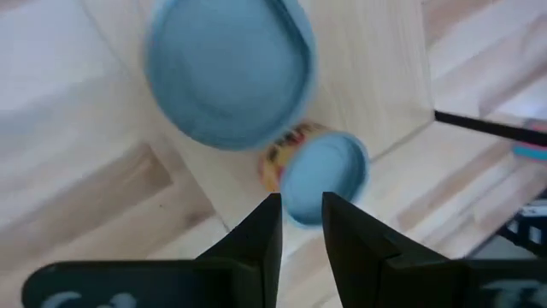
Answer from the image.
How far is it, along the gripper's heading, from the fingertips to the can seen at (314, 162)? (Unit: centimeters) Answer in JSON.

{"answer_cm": 5.7}

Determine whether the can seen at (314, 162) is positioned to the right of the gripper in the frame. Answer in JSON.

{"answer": true}

